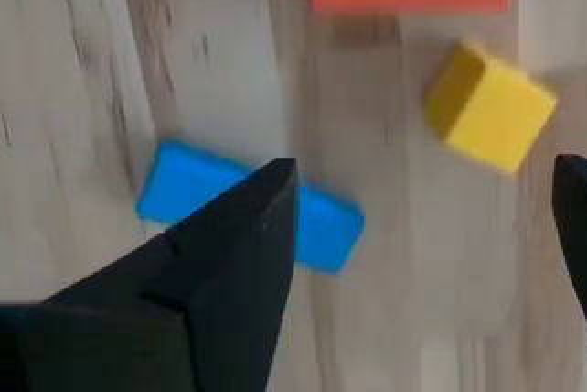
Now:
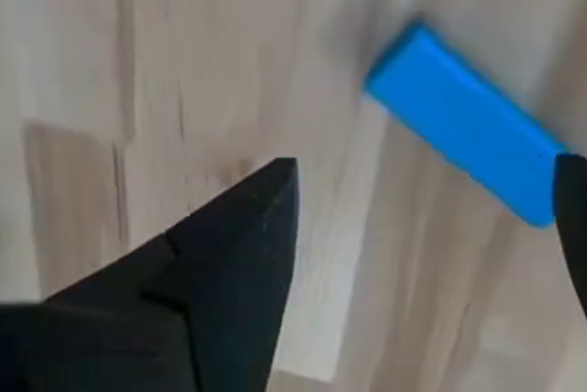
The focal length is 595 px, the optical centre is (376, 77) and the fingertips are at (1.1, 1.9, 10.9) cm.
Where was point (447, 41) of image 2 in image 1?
[198, 145]
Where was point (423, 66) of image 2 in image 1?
[179, 176]
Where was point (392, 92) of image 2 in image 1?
[159, 206]
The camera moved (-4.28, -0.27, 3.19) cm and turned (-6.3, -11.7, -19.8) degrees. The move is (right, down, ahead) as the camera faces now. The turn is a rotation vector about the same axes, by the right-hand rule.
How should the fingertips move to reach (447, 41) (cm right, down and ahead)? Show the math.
Same point in image 1: (198, 145)
Lens distortion: small
Without the rotation = (198, 145) rotated by (6.3, 11.7, 19.8) degrees = (322, 38)
Parallax in x = 322 - 447 = -125 px
Pixels from centre = 322 - 376 = -54 px
Depth = (focal length × move right - pixels from centre × move ahead) / parallax = (595 × (-4.28) - (-54) × 3.19) / (-125) = (-2546.6 - (-172.26)) / (-125) = -2374.34 / (-125) = 19.0 cm
Right of the camera = (x - centre x) × depth / focal length = (447 - 376) × 19.0 / 595 = 2.3 cm
Down from the camera = (y - centre y) × depth / focal length = (41 - 77) × 19.0 / 595 = -1.1 cm
Offset = (right, down, depth) - fingertips = (2.3, -1.1, 19.0) - (1.1, 1.9, 10.9) = (1.2, -3.0, 8.1) cm
If I closed now, would that point be between the fingertips? no
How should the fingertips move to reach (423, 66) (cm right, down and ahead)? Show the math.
Same point in image 1: (179, 176)
Lens distortion: small
Without the rotation = (179, 176) rotated by (6.3, 11.7, 19.8) degrees = (296, 59)
Parallax in x = 296 - 423 = -127 px
Pixels from centre = 296 - 376 = -80 px
Depth = (focal length × move right - pixels from centre × move ahead) / parallax = (595 × (-4.28) - (-80) × 3.19) / (-127) = (-2546.6 - (-255.2)) / (-127) = -2291.4 / (-127) = 18.0 cm
Right of the camera = (x - centre x) × depth / focal length = (423 - 376) × 18.0 / 595 = 1.4 cm
Down from the camera = (y - centre y) × depth / focal length = (66 - 77) × 18.0 / 595 = -0.3 cm
Offset = (right, down, depth) - fingertips = (1.4, -0.3, 18.0) - (1.1, 1.9, 10.9) = (0.3, -2.2, 7.1) cm
If I closed now, would that point be between the fingertips? no
